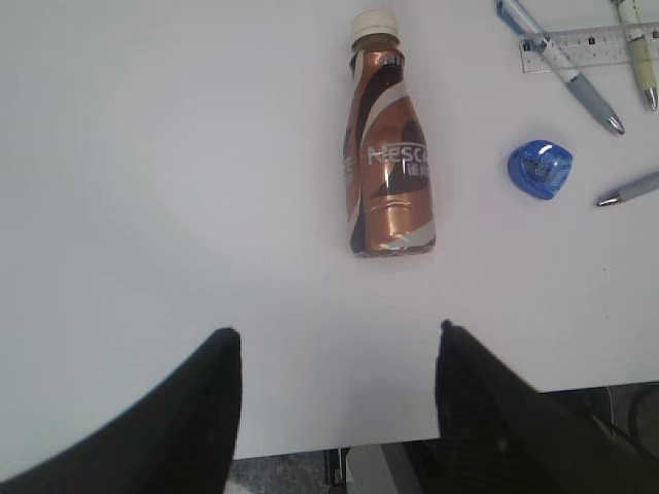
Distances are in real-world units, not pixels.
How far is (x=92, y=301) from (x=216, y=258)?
91mm

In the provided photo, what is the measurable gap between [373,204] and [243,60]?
15.4cm

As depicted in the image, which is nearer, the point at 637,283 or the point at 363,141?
the point at 363,141

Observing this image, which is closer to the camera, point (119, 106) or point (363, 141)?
point (363, 141)

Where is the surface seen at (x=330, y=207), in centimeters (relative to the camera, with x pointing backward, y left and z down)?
(-37.2, 0.0, -1.6)

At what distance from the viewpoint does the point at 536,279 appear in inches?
14.72

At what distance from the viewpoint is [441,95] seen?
1.250 feet

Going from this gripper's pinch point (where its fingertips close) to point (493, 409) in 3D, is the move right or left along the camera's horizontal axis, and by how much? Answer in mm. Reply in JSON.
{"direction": "right", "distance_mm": 25}

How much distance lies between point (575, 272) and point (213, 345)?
33.8 centimetres

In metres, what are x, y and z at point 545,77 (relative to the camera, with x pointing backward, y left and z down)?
(-0.385, -0.162, -0.115)

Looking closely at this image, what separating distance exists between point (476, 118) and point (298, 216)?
0.152 metres

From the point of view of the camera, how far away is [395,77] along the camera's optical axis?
0.336 m

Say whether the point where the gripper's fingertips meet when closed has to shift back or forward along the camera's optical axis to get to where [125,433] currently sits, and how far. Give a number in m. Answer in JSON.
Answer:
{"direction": "back", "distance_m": 0.045}

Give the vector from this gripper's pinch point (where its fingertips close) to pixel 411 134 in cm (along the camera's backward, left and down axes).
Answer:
(-20.5, -4.9, -9.3)

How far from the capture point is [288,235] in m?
0.369

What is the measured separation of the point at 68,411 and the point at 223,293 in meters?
0.133

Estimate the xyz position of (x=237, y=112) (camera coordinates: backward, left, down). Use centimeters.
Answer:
(-37.4, 6.9, -8.6)

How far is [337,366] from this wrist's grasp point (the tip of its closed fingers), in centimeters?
25.3

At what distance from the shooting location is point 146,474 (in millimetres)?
65

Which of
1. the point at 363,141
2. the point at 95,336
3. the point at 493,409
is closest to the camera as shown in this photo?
the point at 493,409

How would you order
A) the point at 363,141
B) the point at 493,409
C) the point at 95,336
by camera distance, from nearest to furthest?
1. the point at 493,409
2. the point at 363,141
3. the point at 95,336

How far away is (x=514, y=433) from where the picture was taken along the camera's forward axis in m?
0.076

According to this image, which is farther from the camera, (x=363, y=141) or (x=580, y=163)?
(x=580, y=163)

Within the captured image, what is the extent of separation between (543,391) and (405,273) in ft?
0.428

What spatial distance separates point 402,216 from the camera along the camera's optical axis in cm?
31.6

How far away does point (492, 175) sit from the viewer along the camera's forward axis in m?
0.378

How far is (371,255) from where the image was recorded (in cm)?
33.4
